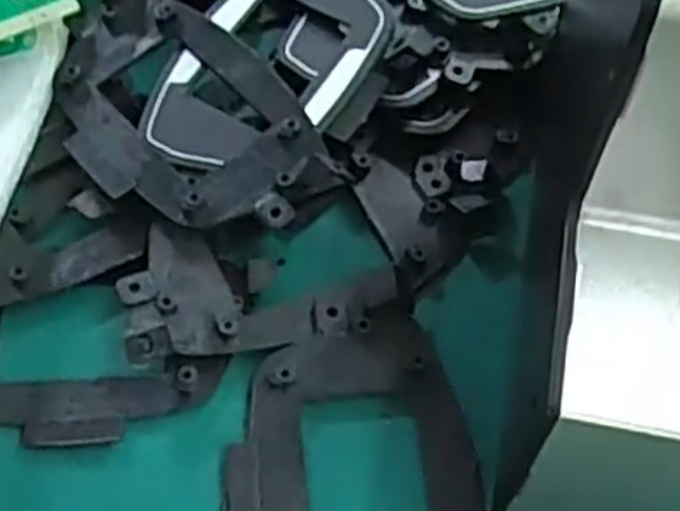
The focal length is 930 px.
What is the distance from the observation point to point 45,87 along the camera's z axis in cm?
32.3

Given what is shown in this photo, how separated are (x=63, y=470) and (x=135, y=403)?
2.8cm

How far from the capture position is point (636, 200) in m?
0.23

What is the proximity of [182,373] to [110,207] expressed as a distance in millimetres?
63

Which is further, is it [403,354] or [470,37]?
[470,37]

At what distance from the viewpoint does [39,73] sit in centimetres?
32.5

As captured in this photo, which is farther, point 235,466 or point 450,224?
point 450,224

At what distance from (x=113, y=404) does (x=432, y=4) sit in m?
0.18

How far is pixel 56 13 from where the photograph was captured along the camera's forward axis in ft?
1.09

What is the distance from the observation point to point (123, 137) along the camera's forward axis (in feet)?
1.03

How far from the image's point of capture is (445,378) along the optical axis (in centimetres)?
28.5

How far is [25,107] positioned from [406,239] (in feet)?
0.44

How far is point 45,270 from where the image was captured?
298 millimetres

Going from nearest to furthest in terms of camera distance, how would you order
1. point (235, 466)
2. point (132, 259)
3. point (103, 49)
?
point (235, 466) < point (132, 259) < point (103, 49)

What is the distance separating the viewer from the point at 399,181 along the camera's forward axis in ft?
1.07

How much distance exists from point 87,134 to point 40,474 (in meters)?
0.11

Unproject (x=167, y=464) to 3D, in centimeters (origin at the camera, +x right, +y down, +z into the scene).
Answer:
(-5.0, 6.1, 26.9)

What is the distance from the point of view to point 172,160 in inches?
12.11

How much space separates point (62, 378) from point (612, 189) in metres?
0.17

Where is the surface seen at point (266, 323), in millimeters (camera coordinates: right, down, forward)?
(-23, 21, 289)

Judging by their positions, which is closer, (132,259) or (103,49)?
(132,259)

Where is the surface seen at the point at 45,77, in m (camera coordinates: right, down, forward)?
(-0.101, -0.061, 0.325)

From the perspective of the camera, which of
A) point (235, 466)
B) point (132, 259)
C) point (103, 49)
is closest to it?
point (235, 466)
